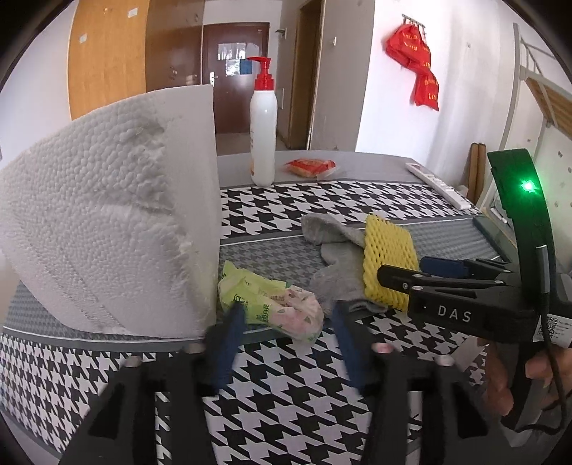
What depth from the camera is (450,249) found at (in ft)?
0.822

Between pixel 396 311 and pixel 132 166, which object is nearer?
pixel 132 166

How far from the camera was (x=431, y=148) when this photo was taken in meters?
1.360

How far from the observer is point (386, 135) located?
4.054 feet

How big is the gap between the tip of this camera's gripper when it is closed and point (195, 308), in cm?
5.7

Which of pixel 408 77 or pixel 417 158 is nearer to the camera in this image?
pixel 408 77

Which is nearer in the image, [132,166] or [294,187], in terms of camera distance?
[132,166]

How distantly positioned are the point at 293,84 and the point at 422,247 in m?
2.705

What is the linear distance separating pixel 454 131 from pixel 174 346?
7.077 feet

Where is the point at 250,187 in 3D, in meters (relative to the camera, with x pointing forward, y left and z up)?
(0.328, 0.057, 0.095)

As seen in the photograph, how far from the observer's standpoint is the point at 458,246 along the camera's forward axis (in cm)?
25.8

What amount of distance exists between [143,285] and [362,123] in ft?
4.710

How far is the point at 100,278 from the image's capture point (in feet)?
0.294

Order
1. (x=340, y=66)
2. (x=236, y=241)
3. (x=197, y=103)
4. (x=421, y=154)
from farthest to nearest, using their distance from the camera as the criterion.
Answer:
1. (x=421, y=154)
2. (x=340, y=66)
3. (x=236, y=241)
4. (x=197, y=103)

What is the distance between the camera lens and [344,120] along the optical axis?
52.06 inches

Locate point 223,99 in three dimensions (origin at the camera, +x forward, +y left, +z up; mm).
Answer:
(2860, 1039, 2416)

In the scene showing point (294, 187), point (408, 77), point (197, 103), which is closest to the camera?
point (197, 103)

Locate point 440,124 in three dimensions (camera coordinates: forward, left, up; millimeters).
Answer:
(1207, -1200, 981)

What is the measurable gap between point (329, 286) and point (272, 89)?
266 mm

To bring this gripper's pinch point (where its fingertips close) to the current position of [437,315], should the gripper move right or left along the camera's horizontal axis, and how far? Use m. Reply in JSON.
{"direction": "right", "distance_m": 0.084}

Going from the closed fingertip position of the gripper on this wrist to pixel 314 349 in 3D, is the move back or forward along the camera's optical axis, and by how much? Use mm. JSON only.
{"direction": "forward", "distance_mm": 24}

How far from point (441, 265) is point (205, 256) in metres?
0.214

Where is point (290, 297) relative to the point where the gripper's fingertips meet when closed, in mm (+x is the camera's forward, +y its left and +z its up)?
(21, -2, 1)

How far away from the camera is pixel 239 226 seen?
256mm

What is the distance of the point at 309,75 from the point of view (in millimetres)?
2000

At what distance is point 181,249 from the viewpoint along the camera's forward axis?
0.313 ft

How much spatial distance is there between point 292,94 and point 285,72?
1.701 feet
